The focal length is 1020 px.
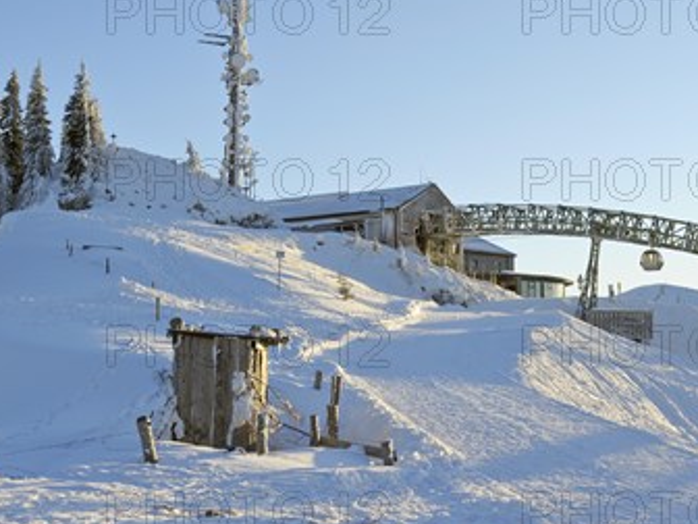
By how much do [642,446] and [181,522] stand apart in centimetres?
1455

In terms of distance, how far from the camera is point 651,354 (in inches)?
1482

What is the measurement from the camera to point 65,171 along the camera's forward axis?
65018 mm

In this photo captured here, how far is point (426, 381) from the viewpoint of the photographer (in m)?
27.9

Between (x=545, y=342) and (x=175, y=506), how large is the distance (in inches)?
892

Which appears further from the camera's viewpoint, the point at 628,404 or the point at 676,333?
the point at 676,333

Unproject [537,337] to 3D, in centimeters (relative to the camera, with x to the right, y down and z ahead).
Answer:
(626, 252, 3428)

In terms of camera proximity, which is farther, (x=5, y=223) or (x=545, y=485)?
(x=5, y=223)

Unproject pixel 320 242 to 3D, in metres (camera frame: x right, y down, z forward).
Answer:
(-1.52, -1.07, 54.66)

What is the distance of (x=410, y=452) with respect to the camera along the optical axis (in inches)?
808

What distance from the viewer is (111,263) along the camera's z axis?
41.4 meters

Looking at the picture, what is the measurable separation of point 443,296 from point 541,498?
113 ft

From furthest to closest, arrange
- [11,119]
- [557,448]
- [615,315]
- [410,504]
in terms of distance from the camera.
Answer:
1. [11,119]
2. [615,315]
3. [557,448]
4. [410,504]

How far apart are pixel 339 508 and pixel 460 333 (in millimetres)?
20835

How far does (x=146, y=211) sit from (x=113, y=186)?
6.82m

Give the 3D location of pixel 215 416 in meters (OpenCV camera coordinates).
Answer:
(-2.63, 3.04, 19.95)

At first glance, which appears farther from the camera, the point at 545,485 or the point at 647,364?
the point at 647,364

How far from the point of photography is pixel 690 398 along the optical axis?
31.1 metres

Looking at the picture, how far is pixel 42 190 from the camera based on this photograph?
6536 centimetres

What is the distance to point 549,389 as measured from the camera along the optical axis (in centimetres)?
2913

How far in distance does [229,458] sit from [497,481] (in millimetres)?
4932

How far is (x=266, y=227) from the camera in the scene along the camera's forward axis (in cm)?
5802

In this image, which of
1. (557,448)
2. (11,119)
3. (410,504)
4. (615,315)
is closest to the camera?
(410,504)
